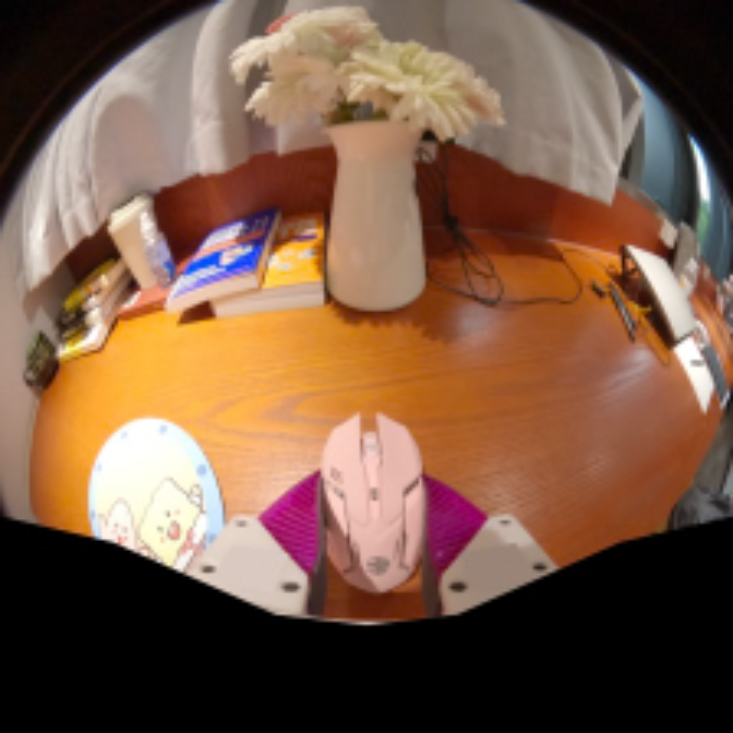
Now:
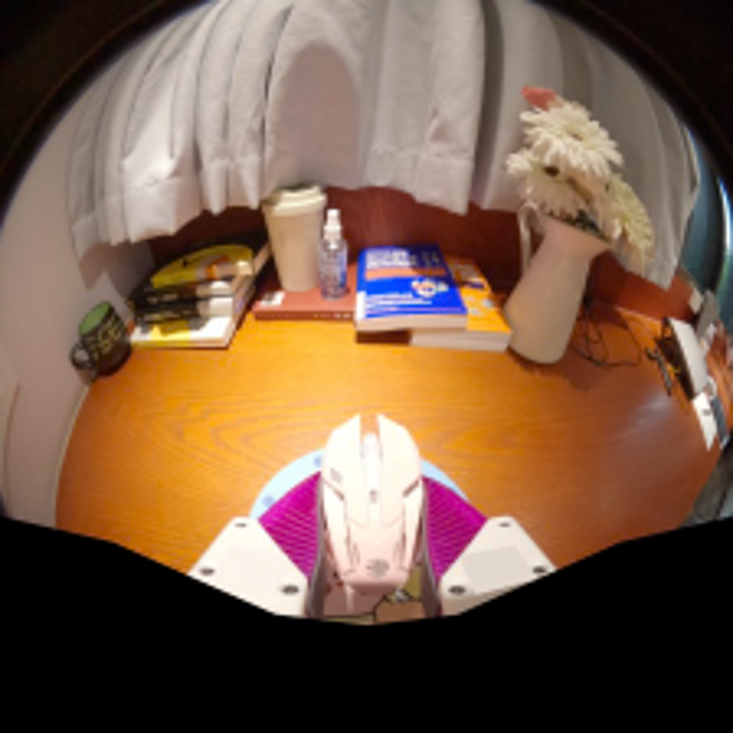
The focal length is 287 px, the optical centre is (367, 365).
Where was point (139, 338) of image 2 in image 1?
[60, 353]
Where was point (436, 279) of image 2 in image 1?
[248, 243]
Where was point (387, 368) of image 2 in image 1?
[190, 344]
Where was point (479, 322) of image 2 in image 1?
[283, 277]
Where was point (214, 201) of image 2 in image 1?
[69, 241]
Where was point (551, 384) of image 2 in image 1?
[385, 336]
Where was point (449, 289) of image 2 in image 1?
[253, 250]
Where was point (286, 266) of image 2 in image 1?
[135, 269]
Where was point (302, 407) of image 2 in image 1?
[126, 390]
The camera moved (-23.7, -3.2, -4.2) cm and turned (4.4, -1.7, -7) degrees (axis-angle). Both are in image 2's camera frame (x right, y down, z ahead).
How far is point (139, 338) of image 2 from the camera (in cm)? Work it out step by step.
Same point in image 1: (60, 353)
Lens distortion: too large to triangulate
Depth ≈ 36.6 cm
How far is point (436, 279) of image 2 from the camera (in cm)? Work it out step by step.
Same point in image 1: (248, 243)
Lens distortion: too large to triangulate
Depth ≈ 40.7 cm
